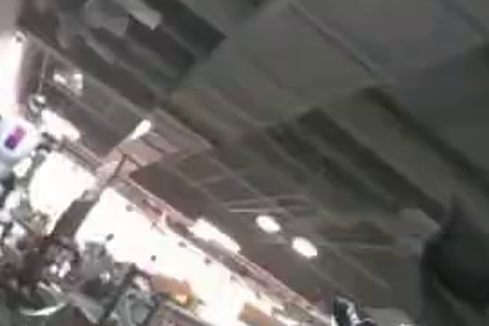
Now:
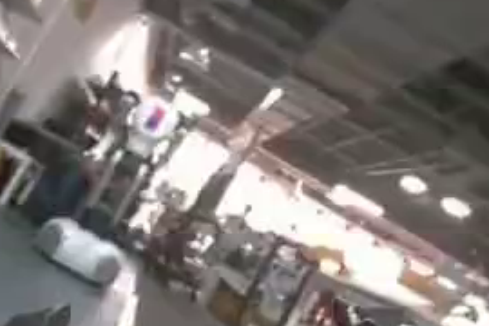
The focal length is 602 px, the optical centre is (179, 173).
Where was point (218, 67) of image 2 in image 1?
[91, 94]
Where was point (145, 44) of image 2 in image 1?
[19, 61]
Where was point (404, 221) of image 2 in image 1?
[258, 258]
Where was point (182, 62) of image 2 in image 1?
[55, 84]
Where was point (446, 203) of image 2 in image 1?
[296, 243]
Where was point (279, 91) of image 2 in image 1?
[149, 123]
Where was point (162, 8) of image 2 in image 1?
[38, 27]
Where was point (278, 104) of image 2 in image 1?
[146, 135]
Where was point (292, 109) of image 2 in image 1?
[160, 142]
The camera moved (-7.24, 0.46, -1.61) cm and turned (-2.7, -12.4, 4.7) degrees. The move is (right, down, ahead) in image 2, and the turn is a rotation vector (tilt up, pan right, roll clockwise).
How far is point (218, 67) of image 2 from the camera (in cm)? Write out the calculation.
In image 1: (91, 94)
Lens distortion: small
Corrected for the turn = (91, 94) rotated by (2.7, 12.4, -4.7) degrees = (214, 68)
Disparity in x = 214 - 218 = -4 px, too small to triangulate
Depth by eye ≈ 808.7 cm
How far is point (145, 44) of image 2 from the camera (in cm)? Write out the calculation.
In image 1: (19, 61)
Lens distortion: small
Corrected for the turn = (19, 61) rotated by (2.7, 12.4, -4.7) degrees = (142, 44)
Disparity in x = 142 - 145 = -3 px, too small to triangulate
Depth by eye ≈ 823.4 cm
